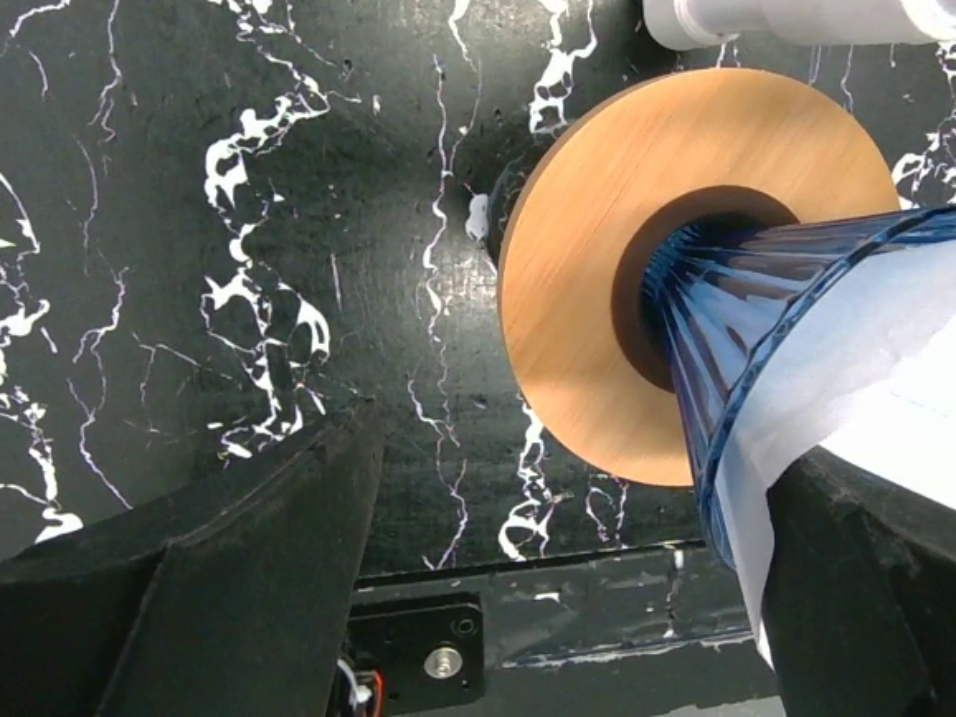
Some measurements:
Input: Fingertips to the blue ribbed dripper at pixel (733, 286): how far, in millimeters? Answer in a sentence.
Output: The separation between the fingertips and the blue ribbed dripper at pixel (733, 286) measures 45 mm.
